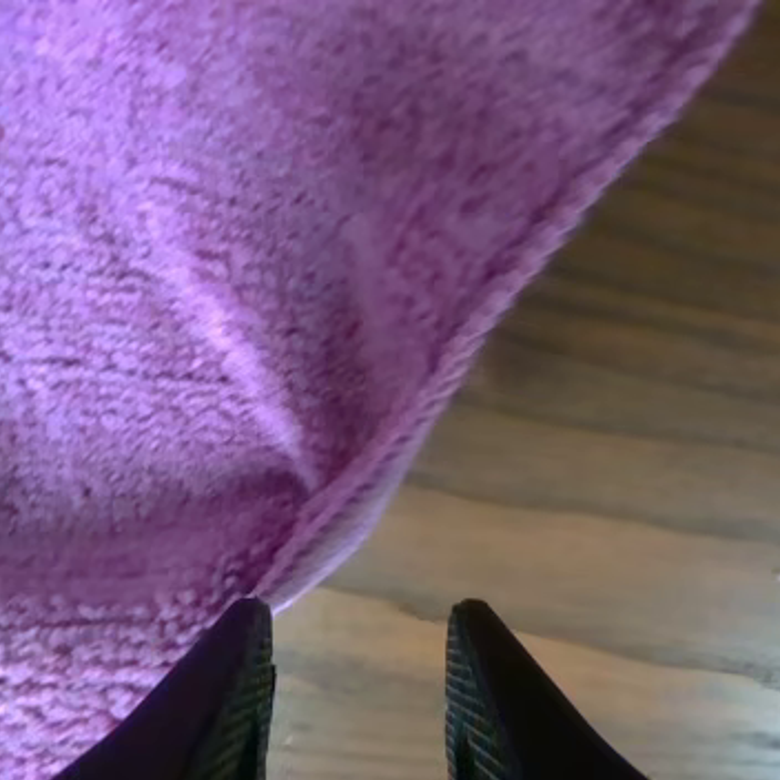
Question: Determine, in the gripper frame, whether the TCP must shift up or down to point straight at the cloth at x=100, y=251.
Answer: Up.

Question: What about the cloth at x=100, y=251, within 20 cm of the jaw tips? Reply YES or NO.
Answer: YES.

